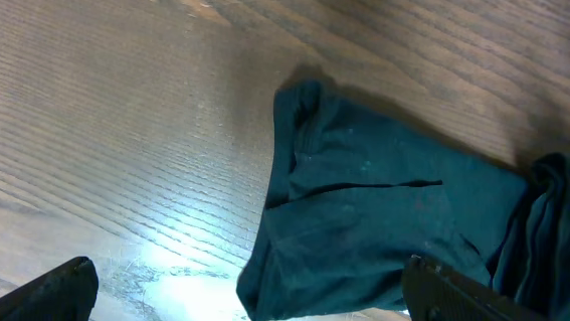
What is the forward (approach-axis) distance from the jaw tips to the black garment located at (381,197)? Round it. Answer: 5 inches.
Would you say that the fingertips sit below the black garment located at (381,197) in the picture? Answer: Yes.
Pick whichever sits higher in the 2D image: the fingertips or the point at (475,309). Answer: The fingertips.
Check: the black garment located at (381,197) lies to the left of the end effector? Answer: no
